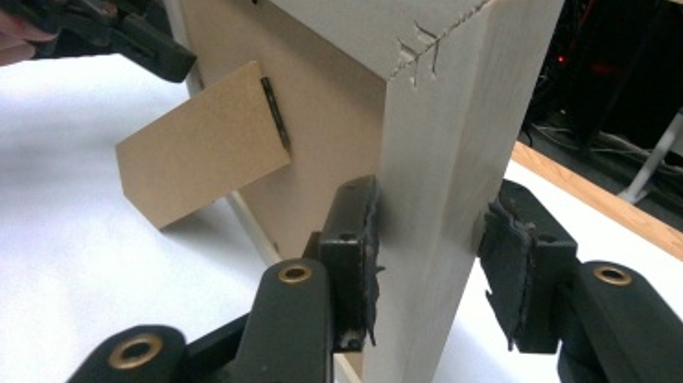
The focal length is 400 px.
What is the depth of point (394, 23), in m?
0.076
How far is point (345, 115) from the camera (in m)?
0.127
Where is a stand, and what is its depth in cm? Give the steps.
Location: (201, 142)
Edge pixels: (180, 105), (225, 194)
Size in pixels = √((225 - 180)² + (194 - 105)²) = 100 px
Real size ≈ 5.7 cm
Distance from the camera = focal length · real size / size in pixels = 400 · 5.7 / 100 = 22.8 cm
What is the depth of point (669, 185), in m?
1.722
